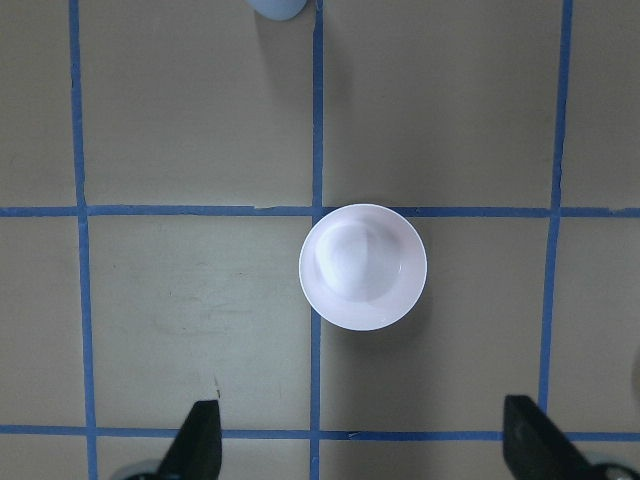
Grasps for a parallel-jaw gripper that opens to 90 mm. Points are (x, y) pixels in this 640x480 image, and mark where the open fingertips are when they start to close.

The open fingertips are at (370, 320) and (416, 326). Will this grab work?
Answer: No

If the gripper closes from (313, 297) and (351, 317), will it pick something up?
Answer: No

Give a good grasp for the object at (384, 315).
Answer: [[384, 267], [430, 280]]

